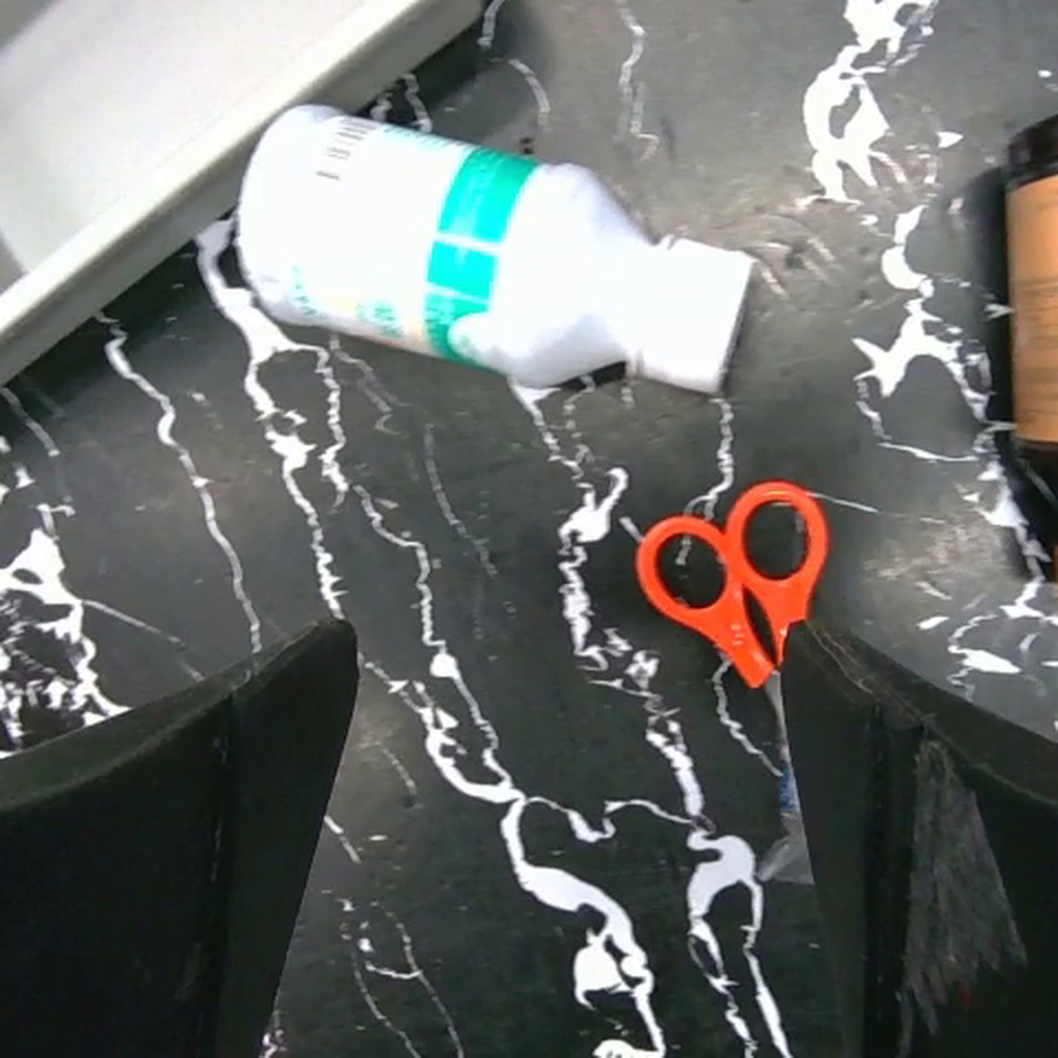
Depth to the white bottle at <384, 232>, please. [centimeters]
~17 cm
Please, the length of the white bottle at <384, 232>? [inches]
~4 in
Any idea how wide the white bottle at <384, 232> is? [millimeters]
~40 mm
